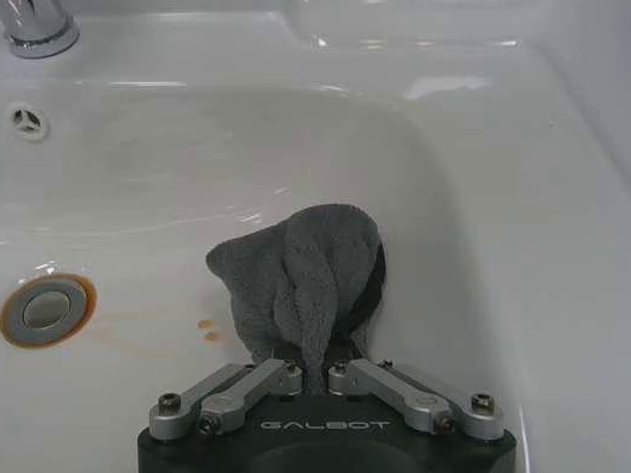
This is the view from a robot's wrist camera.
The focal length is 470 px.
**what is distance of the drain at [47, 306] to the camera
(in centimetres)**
31.4 cm

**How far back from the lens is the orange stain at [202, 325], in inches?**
11.9 in

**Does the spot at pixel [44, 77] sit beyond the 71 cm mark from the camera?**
No

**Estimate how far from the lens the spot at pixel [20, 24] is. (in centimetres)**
30.0 cm

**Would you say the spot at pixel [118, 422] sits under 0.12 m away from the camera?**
No

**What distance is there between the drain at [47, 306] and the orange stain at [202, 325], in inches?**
4.6 in

